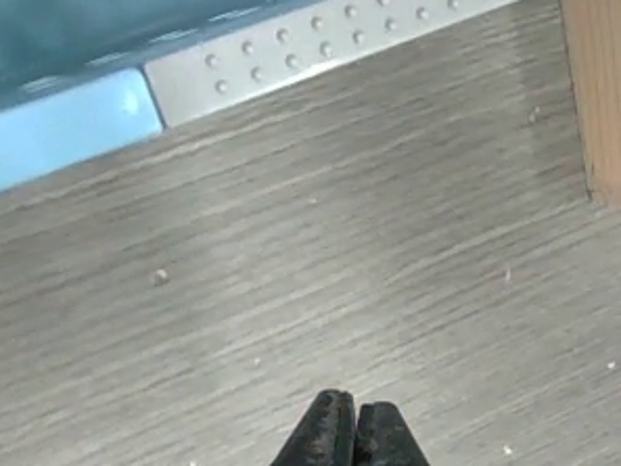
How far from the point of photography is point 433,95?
25.3 centimetres

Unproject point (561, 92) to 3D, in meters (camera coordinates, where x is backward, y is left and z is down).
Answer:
(-0.266, -0.074, -0.041)

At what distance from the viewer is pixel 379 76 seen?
0.247 metres

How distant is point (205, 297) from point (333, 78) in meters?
0.067

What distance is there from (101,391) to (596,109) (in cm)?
15.8

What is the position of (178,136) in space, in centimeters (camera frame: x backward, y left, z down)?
(-23.1, 3.3, -2.4)

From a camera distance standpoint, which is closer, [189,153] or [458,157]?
[189,153]

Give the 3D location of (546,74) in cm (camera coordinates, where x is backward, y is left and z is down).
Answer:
(-26.4, -6.9, -4.6)

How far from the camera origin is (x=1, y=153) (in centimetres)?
14.3

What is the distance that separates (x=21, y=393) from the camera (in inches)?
8.87

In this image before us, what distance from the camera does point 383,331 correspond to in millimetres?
256

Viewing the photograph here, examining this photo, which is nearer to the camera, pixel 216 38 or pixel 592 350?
pixel 216 38

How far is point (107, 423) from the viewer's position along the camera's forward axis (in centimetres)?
23.3

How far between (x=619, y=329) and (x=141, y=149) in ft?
0.525

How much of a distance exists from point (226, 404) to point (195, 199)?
0.056 meters

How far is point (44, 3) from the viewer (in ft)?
0.713

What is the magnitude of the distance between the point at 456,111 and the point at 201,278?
0.280ft

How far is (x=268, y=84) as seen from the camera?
0.151 m

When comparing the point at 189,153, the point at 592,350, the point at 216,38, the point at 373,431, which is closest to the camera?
the point at 373,431

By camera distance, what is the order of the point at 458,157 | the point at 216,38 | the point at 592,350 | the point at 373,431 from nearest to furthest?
the point at 373,431 → the point at 216,38 → the point at 458,157 → the point at 592,350

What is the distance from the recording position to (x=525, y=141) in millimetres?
264

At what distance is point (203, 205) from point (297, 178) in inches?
1.03
